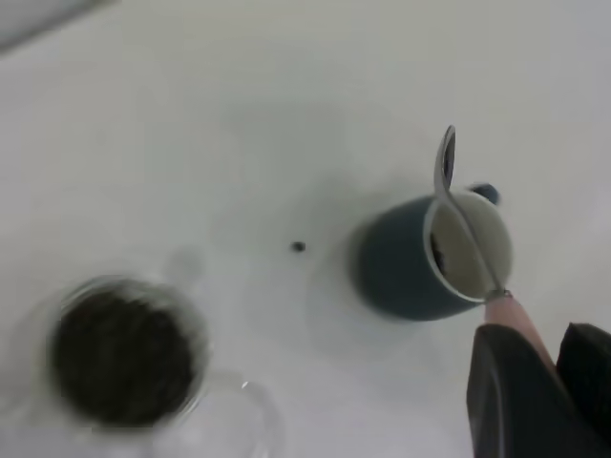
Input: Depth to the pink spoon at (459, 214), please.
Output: 16.8 in
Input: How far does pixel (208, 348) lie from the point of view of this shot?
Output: 15.7 in
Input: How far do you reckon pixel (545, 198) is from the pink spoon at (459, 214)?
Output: 8.1 in
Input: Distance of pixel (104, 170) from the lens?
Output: 15.6 in
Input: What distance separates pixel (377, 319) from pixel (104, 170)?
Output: 9.1 in
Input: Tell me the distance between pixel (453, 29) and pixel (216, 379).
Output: 16.4 in
